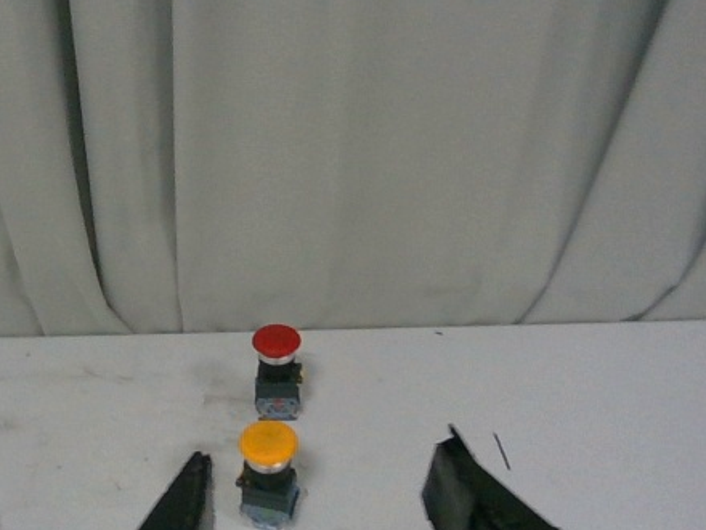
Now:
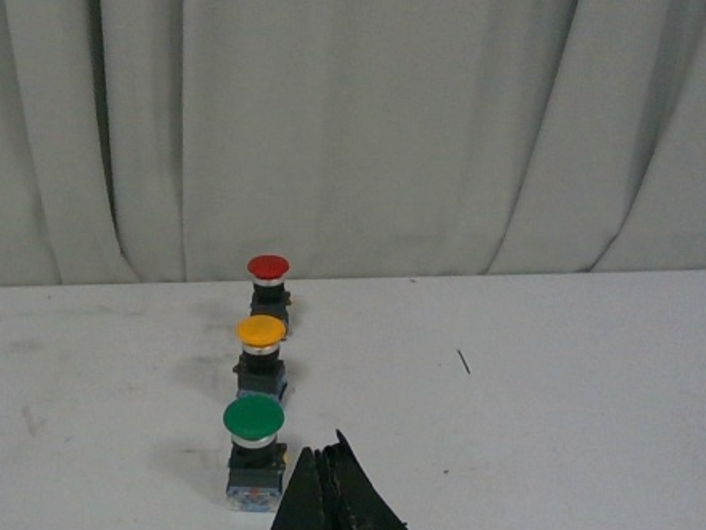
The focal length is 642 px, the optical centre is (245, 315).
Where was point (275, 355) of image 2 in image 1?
[285, 471]
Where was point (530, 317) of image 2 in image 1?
[576, 385]
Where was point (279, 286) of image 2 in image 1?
[289, 364]
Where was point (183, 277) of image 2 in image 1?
[180, 328]
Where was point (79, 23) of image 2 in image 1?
[46, 56]
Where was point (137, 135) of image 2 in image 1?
[121, 182]
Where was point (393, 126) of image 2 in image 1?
[424, 170]
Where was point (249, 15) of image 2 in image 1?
[253, 45]
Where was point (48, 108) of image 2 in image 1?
[15, 154]
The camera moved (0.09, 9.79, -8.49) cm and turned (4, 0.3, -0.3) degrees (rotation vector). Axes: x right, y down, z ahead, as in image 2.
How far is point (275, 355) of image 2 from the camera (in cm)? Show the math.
Same point in image 1: (285, 471)
Lens distortion: small
With the camera's turn undone = (285, 471) rotated by (-4, -0.3, 0.3) degrees = (281, 520)
Shift in y = 520 - 355 = 165 px
Pixels from centre = 520 - 315 = 205 px
Depth = (focal length · move down - pixels from centre · move ahead) / shift = (642 · 9.79 - 205 · (-8.49)) / 165 = (6285.18 - (-1740.45)) / 165 = 8025.63 / 165 = 48.6 cm
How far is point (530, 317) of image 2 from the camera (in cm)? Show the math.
Same point in image 1: (576, 385)
Lens distortion: small
With the camera's turn undone = (576, 385) rotated by (-4, -0.3, 0.3) degrees = (575, 432)
Shift in y = 432 - 317 = 115 px
Pixels from centre = 432 - 315 = 117 px
Depth = (focal length · move down - pixels from centre · move ahead) / shift = (642 · 9.79 - 117 · (-8.49)) / 115 = (6285.18 - (-993.33)) / 115 = 7278.51 / 115 = 63.3 cm
